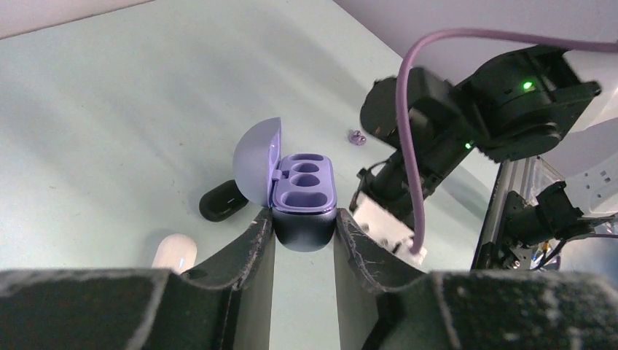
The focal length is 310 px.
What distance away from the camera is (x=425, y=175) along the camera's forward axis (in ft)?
1.03

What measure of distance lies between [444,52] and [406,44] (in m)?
0.10

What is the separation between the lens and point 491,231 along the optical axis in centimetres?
57.6

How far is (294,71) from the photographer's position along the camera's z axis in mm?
590

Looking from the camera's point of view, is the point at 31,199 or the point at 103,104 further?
the point at 103,104

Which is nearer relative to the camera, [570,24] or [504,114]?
[504,114]

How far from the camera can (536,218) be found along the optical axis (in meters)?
0.55

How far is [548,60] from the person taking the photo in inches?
10.06

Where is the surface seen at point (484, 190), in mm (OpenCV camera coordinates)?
(354, 31, 639)

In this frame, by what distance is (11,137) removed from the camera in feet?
1.12

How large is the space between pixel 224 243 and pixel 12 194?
0.22 m

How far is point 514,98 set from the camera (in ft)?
0.82

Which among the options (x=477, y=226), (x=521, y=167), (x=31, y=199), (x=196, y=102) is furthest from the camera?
(x=521, y=167)

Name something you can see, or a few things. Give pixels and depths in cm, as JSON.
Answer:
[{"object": "white case", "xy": [175, 251], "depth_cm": 32.7}, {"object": "black case", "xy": [221, 203], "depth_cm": 37.6}, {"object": "open lavender charging case", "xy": [304, 182], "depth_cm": 14.3}]

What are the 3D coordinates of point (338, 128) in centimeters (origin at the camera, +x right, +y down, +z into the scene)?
(4.8, -8.3, 55.7)

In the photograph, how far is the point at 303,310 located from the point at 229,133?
1.254 ft

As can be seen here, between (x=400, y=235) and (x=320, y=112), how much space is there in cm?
33.2

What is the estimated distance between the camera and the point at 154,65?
469 millimetres
